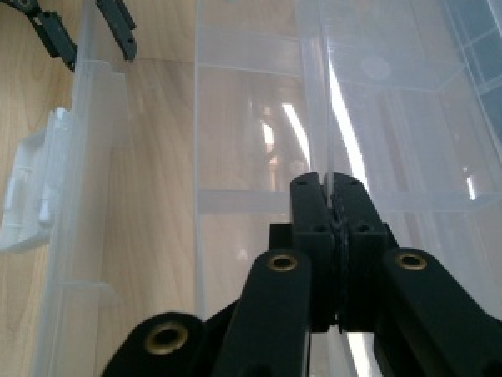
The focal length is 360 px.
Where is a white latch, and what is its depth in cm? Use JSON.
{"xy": [49, 147], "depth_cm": 18.4}
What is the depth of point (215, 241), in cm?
28.1
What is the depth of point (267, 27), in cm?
37.5
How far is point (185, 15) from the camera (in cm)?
36.2
